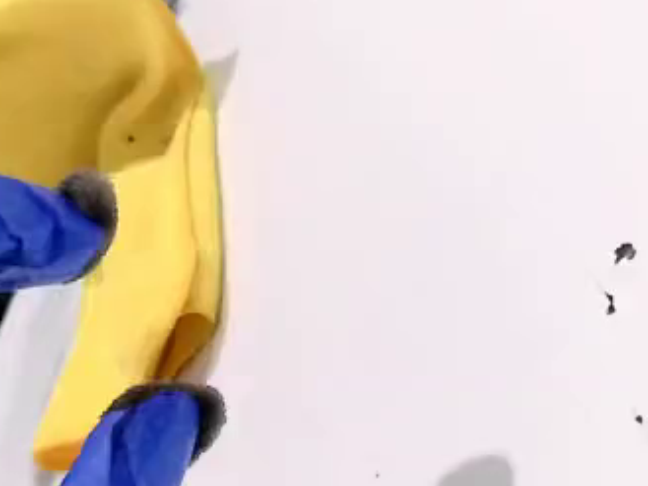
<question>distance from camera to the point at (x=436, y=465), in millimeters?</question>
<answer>169 mm</answer>
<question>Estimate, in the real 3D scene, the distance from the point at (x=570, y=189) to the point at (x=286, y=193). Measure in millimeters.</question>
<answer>135 mm</answer>
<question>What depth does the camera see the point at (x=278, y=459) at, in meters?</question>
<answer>0.223 m</answer>
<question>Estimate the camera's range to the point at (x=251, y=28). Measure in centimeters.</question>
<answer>40.5 cm</answer>
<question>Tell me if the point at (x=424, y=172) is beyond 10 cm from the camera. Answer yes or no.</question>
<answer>Yes</answer>
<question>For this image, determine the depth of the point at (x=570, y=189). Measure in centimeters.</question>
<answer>16.8 cm</answer>
